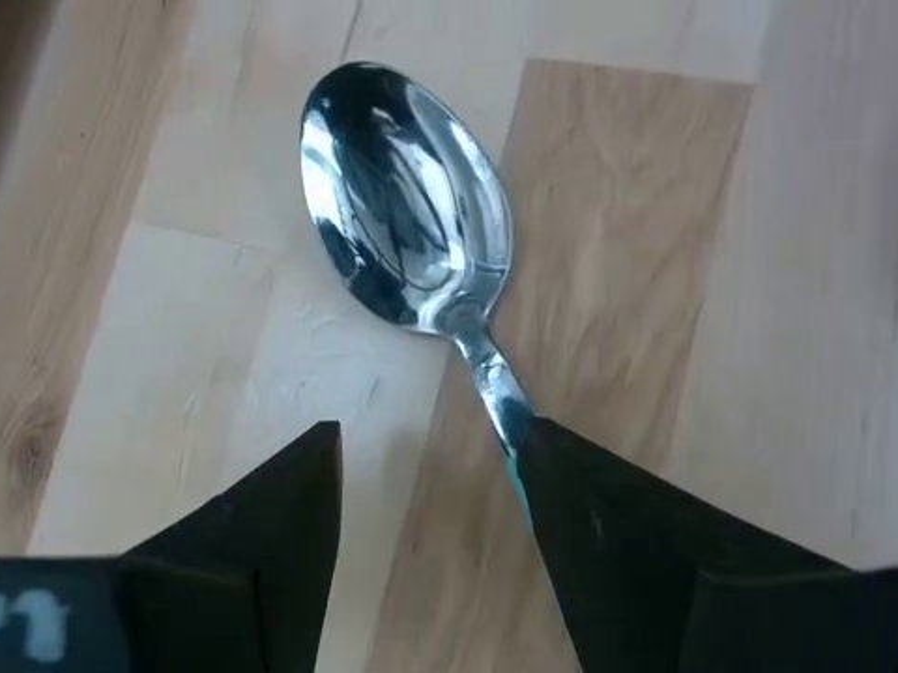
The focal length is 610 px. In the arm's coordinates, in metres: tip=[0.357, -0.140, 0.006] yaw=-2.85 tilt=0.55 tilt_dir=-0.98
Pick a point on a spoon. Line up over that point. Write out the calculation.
Spoon: at (408, 206)
Going straight down, the gripper lands at: (447, 447)
Gap right in the image ≈ -0.006 m
Gap up in the image ≈ 0.049 m
Image right, in the arm's axes = (cos(yaw), sin(yaw)) = (cos(-2.85), sin(-2.85)) = (-0.958, -0.287)
Image up, in the arm's axes = (-sin(yaw), cos(yaw)) = (0.287, -0.958)
Move = gap right * image right + gap up * image up = -0.006 * (-0.958, -0.287) + 0.049 * (0.287, -0.958) = (0.020, -0.045) m
Target = tip + move = (0.357, -0.140) + (0.020, -0.045) = (0.377, -0.185) m
Length of the move = sqrt(0.020^2 + (-0.045)^2) = 0.049 m
Lined up already (within 0.02 m)? 0.049 >= 0.02, so no
